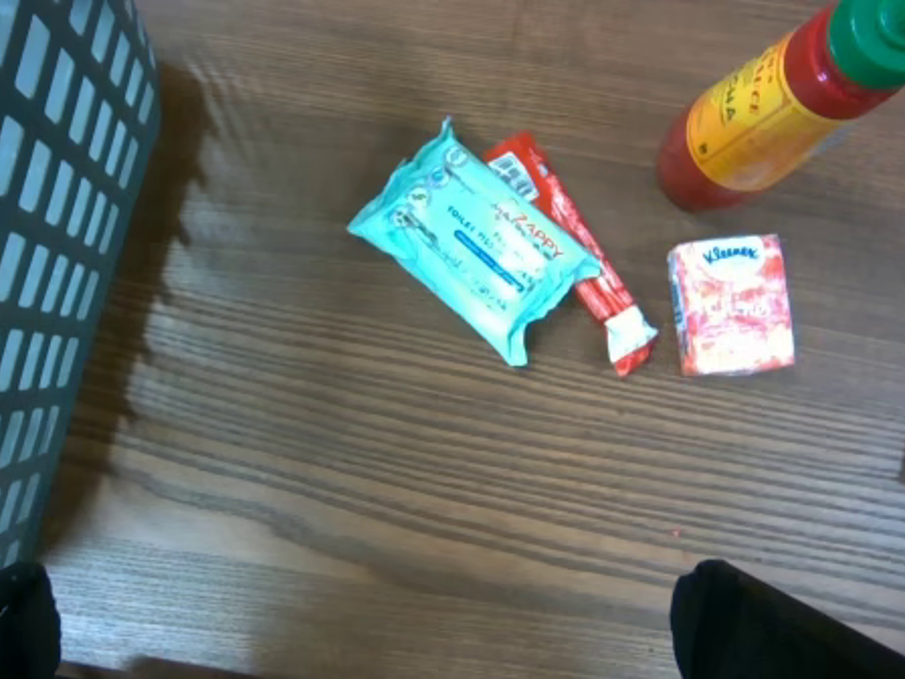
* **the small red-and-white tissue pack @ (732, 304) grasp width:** 5.9 cm
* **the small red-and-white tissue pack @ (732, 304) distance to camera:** 35.5 cm
